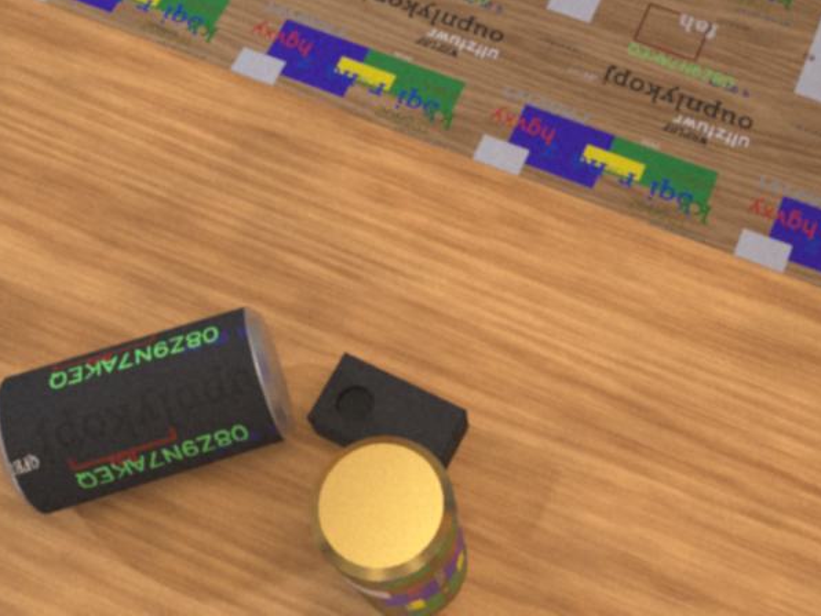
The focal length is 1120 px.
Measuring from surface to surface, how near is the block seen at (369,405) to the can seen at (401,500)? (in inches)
0.3
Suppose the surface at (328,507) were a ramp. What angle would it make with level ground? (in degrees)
0
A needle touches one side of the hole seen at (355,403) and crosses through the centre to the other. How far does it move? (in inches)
0.7
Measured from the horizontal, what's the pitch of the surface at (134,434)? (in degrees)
37
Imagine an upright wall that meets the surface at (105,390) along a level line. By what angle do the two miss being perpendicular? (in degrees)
2
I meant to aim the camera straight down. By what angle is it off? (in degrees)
22
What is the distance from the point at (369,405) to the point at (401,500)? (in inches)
5.3
